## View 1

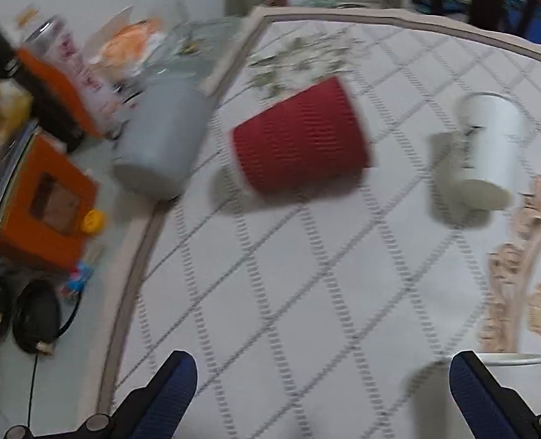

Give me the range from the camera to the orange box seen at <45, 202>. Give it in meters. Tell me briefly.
I'd estimate 0.294 m.
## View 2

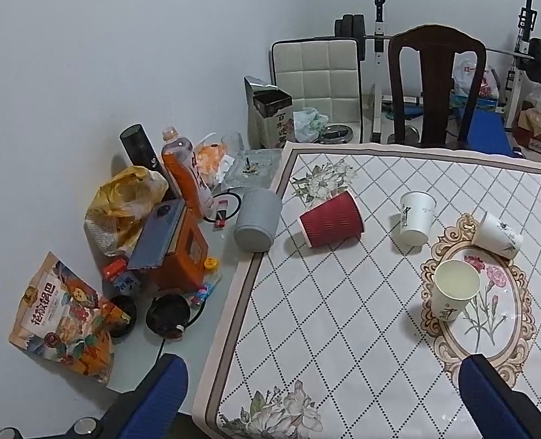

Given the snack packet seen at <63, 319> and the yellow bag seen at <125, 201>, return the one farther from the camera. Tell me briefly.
That would be the yellow bag.
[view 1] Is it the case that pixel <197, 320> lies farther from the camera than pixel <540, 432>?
Yep.
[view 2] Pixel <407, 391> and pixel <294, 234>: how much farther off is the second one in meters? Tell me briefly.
0.266 m more distance.
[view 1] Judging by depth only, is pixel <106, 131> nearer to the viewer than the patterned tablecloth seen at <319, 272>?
Nope.
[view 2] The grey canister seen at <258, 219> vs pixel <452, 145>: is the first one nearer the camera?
Yep.
